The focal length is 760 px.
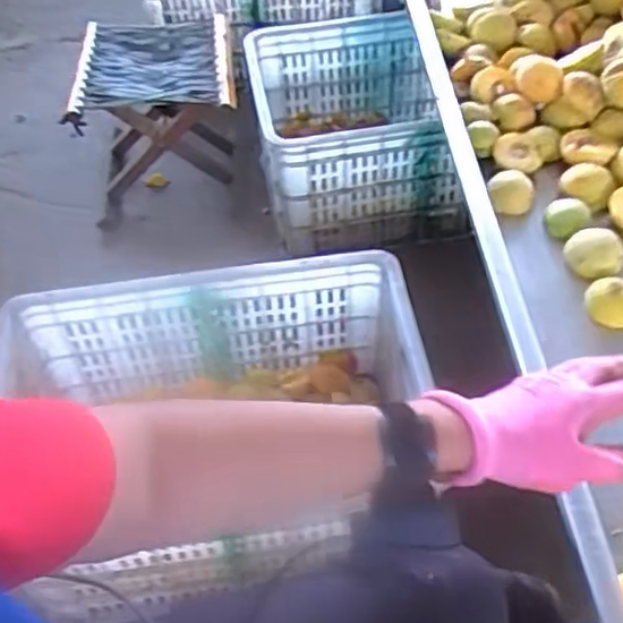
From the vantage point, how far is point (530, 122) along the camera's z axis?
1.001 meters

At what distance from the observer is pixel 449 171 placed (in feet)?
4.410

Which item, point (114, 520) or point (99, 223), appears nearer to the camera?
point (114, 520)

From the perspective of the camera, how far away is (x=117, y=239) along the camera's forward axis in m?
1.493

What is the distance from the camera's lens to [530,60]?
1.007m

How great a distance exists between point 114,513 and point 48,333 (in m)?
0.664

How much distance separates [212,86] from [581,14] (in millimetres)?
618

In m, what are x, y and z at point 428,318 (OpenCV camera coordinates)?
(0.212, 0.013, 1.379)

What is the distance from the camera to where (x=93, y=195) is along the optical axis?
1.562 m

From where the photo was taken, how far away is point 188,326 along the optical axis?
110.4cm

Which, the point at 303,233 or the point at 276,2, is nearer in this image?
the point at 303,233

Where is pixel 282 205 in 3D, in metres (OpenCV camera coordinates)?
(-0.052, -0.190, 1.360)

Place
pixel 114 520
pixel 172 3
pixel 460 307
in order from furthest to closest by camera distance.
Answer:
pixel 172 3
pixel 460 307
pixel 114 520

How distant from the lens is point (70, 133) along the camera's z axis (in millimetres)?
1713

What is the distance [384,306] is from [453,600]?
552 mm

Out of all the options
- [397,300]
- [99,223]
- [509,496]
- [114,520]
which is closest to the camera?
[114,520]

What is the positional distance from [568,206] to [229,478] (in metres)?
0.587

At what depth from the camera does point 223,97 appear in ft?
4.365

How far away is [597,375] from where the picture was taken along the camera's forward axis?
0.541 m

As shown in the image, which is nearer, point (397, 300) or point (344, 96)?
point (397, 300)

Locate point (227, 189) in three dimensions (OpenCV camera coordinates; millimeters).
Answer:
(-176, -254, 1584)

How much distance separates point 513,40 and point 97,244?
84.8 centimetres

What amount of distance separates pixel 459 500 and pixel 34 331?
2.230ft
